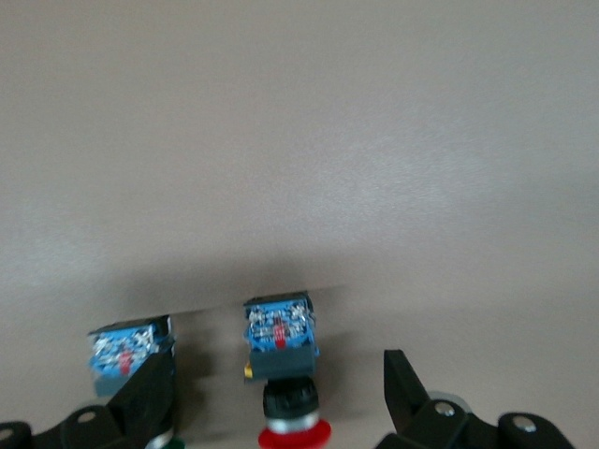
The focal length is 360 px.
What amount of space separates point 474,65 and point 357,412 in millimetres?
211

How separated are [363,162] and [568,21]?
141 millimetres

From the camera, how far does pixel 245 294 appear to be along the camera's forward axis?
0.695 ft

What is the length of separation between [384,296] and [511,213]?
0.283ft

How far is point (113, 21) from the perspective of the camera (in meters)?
0.22

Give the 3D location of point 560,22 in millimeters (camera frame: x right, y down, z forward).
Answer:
(148, -116, 205)

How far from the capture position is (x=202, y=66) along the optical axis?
214mm

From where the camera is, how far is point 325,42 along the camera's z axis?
0.693 ft

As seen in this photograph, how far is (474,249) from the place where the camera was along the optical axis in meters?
0.20

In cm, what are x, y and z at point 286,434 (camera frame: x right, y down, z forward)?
(-0.8, 10.7, 18.5)

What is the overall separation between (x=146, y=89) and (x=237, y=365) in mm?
173

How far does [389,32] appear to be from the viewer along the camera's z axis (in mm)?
209

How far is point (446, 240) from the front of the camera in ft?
0.68

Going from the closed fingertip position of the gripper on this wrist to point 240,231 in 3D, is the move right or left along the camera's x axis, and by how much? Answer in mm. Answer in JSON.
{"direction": "left", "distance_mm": 25}

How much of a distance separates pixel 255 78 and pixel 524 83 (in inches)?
6.10

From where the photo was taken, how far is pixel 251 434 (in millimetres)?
211

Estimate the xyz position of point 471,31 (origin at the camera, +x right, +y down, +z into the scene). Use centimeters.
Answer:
(9.8, -11.3, 20.7)

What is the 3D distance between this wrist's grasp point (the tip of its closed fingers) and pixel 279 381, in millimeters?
30

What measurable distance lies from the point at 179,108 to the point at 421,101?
0.14m

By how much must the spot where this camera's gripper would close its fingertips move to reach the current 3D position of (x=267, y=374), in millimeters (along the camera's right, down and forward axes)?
(-7, 16, 19)

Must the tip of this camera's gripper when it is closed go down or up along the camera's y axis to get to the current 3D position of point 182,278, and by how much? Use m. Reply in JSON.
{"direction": "up", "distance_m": 0.029}

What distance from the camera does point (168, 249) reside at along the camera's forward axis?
0.21 m
